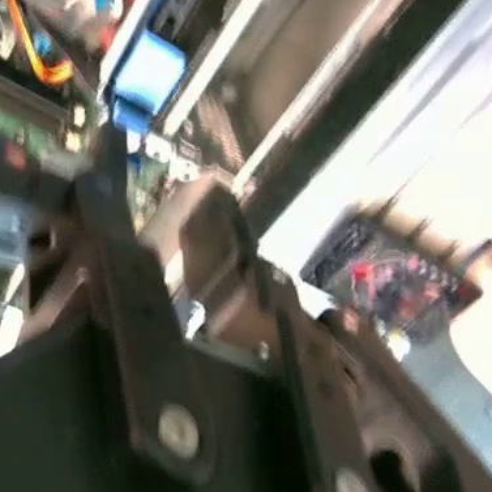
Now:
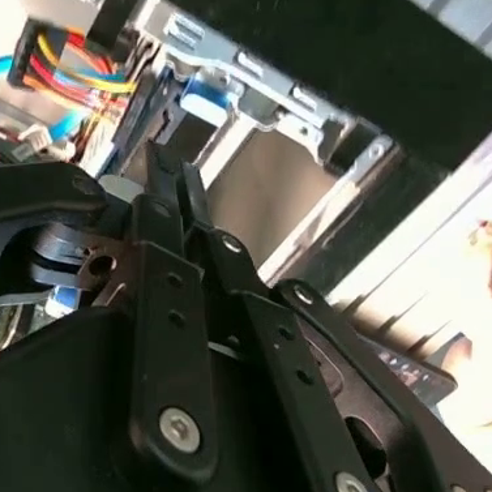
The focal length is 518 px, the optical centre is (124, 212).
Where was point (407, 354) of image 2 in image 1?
[437, 263]
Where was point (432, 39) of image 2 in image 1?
out of view
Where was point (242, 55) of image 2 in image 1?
out of view
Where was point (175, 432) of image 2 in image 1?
on the gripper
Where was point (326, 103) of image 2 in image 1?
out of view
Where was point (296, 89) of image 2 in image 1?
out of view
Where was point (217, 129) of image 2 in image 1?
out of view
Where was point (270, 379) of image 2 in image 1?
on the gripper
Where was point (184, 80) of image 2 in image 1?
out of view
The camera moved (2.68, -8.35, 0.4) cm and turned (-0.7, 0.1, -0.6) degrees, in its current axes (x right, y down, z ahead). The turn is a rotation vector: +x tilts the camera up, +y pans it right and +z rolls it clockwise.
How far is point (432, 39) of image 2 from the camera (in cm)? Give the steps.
In image 1: out of view, so can't triangulate
Depth ~ 15.2 cm
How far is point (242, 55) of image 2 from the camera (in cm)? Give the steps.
In image 1: out of view, so can't triangulate
Depth ~ 16.1 cm
